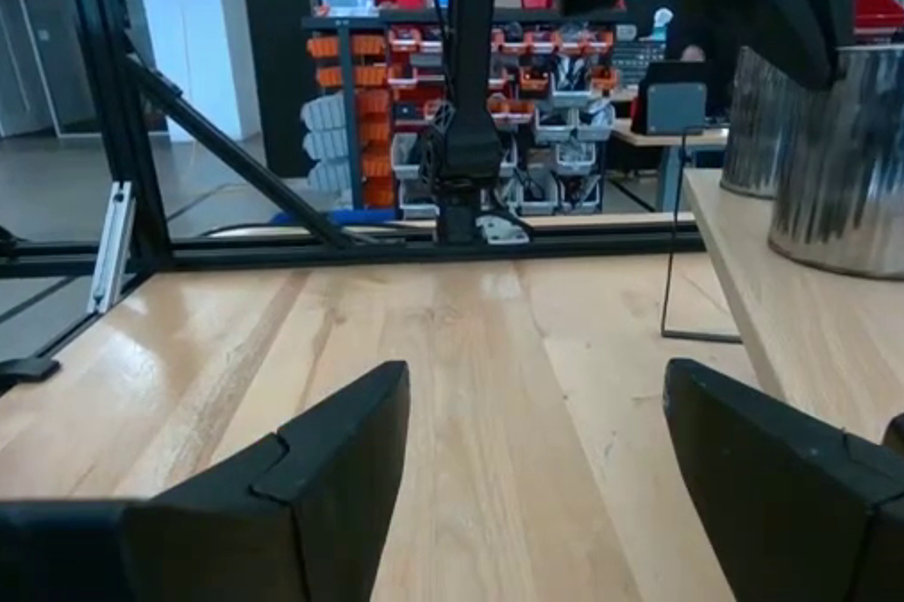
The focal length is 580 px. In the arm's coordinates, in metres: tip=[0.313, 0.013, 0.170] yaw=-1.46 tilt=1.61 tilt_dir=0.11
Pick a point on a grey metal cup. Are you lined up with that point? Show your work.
Grey metal cup: at (879, 193)
Spot straight below the gripper: below the image
Offset right in the image ~ 0.145 m
Offset up in the image ~ 0.123 m
Image right, in the arm's axes = (cos(yaw), sin(yaw)) = (cos(-1.46), sin(-1.46)) = (0.111, -0.994)
Image up, in the arm's axes = (-sin(yaw), cos(yaw)) = (0.994, 0.111)
Move = offset right * image right + offset up * image up = 0.145 * (0.111, -0.994) + 0.123 * (0.994, 0.111) = (0.138, -0.130) m
New position = tip + move = (0.313, 0.013) + (0.138, -0.130) = (0.451, -0.117) m
Length of the move = sqrt(0.138**2 + (-0.130)**2) = 0.190 m
Lined up (within 0.02 m)? 0.190 >= 0.02, so no
